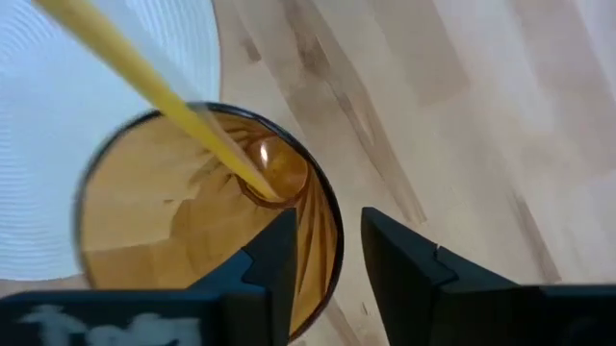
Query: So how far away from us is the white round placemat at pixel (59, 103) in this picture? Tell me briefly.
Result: Roughly 25.3 cm from the viewpoint.
